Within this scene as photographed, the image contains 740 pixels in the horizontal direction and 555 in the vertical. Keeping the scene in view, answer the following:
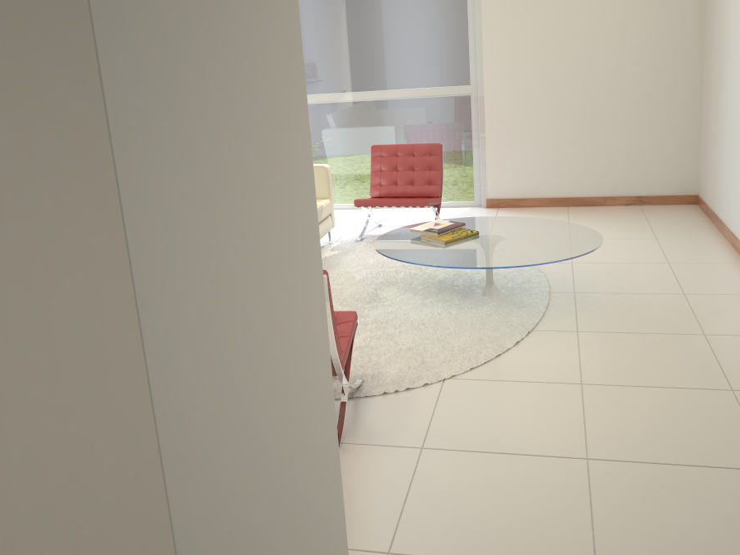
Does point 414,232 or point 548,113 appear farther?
point 548,113

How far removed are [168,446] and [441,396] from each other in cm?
273

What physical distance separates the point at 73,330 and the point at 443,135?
271 inches

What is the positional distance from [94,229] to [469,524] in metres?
2.14

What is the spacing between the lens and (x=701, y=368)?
12.6 feet

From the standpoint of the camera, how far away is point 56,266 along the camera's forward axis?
1.04 m

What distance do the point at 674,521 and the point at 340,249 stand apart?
4208 millimetres

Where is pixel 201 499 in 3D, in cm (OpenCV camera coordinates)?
(-28, 36, 123)

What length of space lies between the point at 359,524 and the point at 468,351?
1608 millimetres

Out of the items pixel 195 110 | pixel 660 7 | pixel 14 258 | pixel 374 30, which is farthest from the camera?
pixel 374 30

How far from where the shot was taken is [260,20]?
143 centimetres

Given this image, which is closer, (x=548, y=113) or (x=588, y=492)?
(x=588, y=492)

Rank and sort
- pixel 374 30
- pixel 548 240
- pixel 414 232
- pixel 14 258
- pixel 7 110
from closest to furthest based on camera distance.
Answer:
1. pixel 7 110
2. pixel 14 258
3. pixel 548 240
4. pixel 414 232
5. pixel 374 30

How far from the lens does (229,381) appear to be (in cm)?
132

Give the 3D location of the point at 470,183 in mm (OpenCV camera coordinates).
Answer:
(1064, -1000, 7747)

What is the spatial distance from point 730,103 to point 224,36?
5.60 metres

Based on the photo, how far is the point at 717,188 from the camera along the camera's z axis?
6.35m

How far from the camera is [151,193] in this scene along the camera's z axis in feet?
3.45

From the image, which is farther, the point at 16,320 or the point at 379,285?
the point at 379,285

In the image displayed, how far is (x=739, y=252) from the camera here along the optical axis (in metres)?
5.58

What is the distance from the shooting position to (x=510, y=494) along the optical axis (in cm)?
292

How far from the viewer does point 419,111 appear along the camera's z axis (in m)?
7.63

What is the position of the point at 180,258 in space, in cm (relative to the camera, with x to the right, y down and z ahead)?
(-30, -3, 114)
